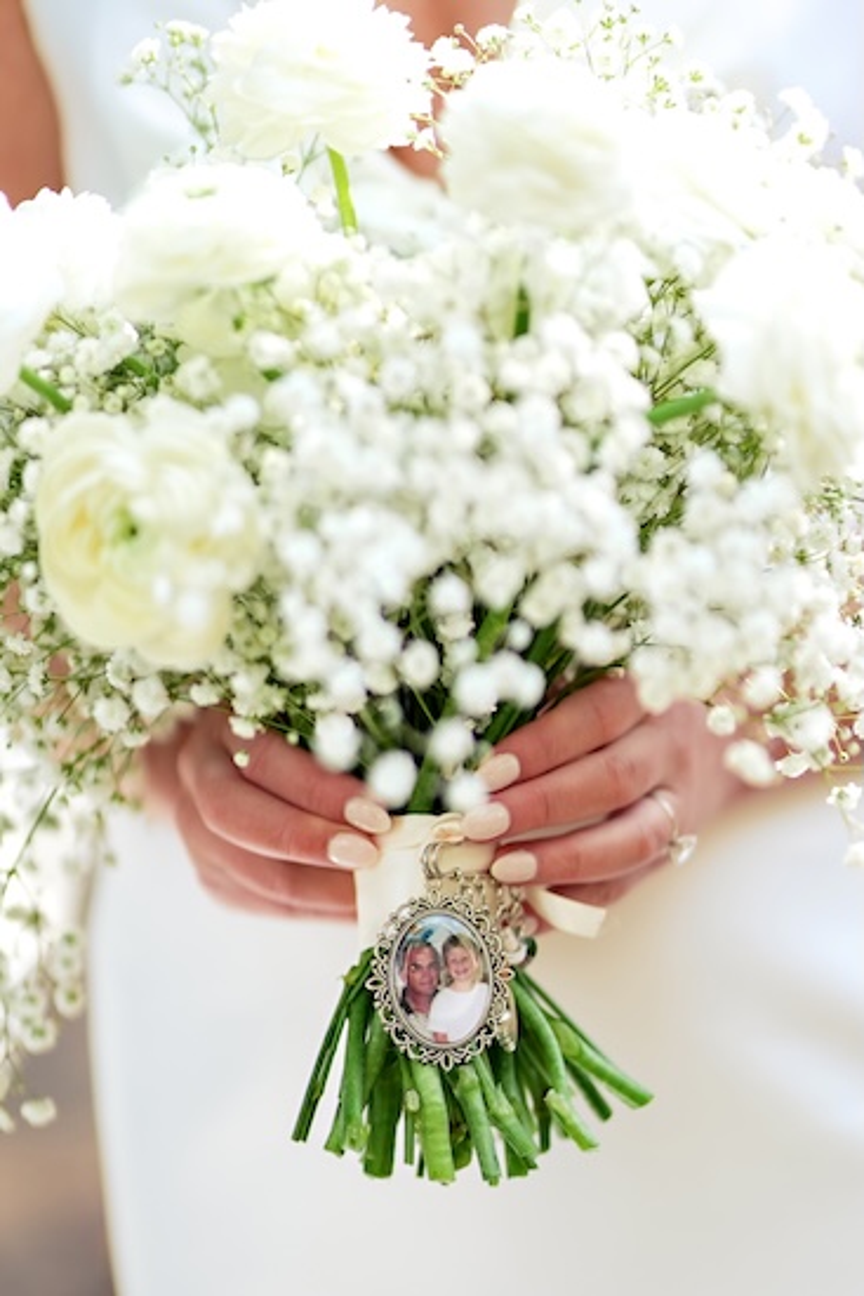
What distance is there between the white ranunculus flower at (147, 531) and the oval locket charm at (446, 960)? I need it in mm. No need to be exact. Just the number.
159
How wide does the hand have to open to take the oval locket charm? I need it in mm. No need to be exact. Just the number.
32
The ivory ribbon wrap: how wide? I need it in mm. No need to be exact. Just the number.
37
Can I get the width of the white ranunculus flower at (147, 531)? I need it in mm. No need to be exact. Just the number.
53
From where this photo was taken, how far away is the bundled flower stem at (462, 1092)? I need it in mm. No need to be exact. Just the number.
689
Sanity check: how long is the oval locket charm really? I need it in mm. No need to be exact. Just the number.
60
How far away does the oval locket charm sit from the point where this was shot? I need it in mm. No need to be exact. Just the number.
694
